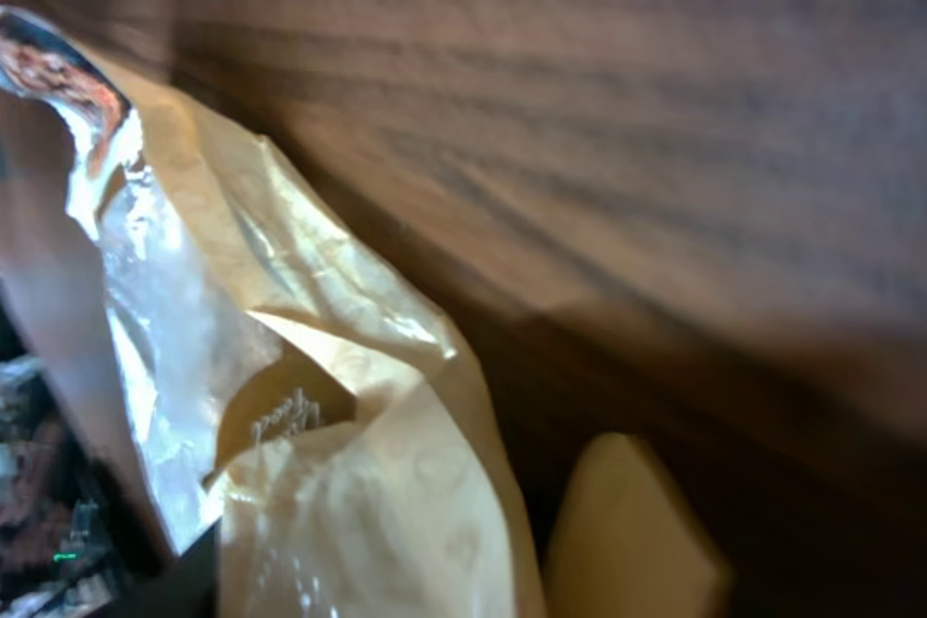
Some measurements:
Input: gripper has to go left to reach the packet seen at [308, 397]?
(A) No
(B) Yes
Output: (B)
